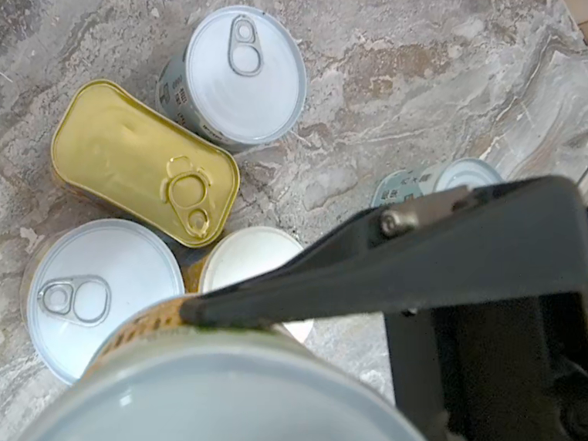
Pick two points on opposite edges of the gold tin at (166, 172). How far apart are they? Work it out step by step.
True size ≈ 10.1 cm
Opposite edges: (62, 119), (232, 206)
Apparent size = √((232 − 62)² + (206 − 119)²) = 191 px
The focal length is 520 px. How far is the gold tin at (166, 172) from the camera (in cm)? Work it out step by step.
Depth = focal length × true size ÷ apparent size = 520 × 10.1 ÷ 191 = 27.5 cm
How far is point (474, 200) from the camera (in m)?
0.110
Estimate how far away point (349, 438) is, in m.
0.071
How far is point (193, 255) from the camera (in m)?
0.297
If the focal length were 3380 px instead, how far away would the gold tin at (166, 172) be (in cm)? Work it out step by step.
Depth = focal length × true size ÷ apparent size = 3380 × 10.1 ÷ 191 = 178.7 cm
